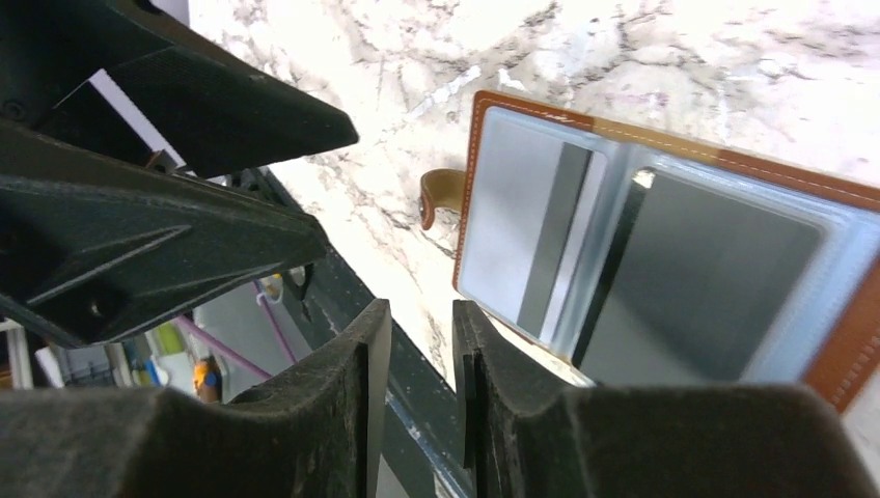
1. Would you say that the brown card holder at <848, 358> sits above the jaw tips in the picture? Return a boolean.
False
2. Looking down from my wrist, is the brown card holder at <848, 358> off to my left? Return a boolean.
False
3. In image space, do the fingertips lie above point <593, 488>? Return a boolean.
True
